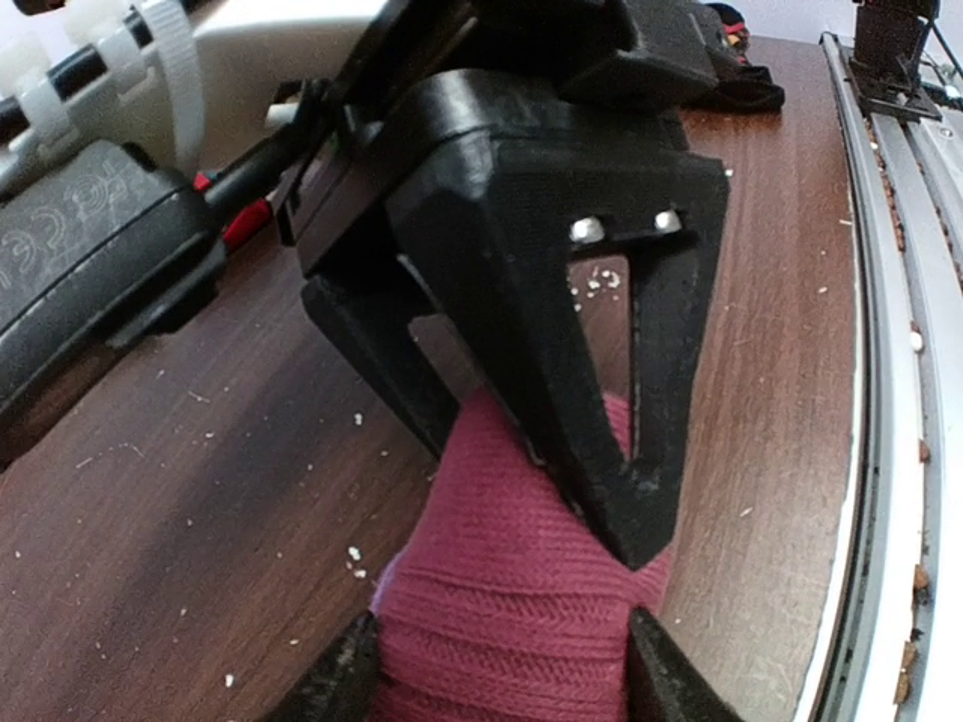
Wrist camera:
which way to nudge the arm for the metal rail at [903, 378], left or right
right
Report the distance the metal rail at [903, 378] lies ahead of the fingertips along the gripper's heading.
6.0 centimetres
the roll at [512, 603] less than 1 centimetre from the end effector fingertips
no
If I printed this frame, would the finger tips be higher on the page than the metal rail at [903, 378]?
no
